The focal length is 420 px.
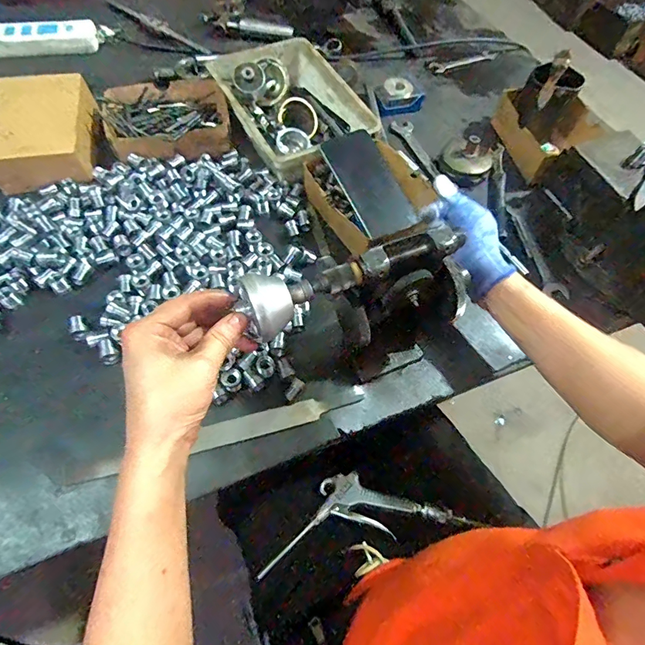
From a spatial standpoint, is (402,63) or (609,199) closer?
(609,199)

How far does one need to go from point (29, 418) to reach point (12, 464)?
0.044 metres

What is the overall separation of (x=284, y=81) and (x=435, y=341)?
482mm

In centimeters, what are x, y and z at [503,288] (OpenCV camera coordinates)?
(19.0, -3.5, 43.6)

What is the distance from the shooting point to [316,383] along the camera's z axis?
46.3 centimetres

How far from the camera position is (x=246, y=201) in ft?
1.931

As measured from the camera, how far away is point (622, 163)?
1.706 ft

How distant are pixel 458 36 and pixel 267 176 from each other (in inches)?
22.65

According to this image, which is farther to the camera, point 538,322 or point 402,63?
point 402,63

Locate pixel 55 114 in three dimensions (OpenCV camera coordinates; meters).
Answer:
(-0.364, -0.284, 0.569)

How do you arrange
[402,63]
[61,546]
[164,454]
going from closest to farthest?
1. [164,454]
2. [61,546]
3. [402,63]

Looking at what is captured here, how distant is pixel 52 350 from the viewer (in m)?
0.455

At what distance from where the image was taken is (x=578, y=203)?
0.555 m

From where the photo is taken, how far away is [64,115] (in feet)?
1.863

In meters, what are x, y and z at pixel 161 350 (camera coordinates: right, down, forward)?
(-0.106, 0.019, 0.275)

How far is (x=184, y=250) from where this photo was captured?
528 millimetres

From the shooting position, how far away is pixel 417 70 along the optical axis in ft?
2.618

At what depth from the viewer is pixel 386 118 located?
0.703 m

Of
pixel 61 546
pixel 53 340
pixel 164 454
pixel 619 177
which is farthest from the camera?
pixel 619 177

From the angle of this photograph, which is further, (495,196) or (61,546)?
(495,196)

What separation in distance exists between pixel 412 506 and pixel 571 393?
0.232 m

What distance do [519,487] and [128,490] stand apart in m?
1.064

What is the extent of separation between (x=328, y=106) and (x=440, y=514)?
61.9cm
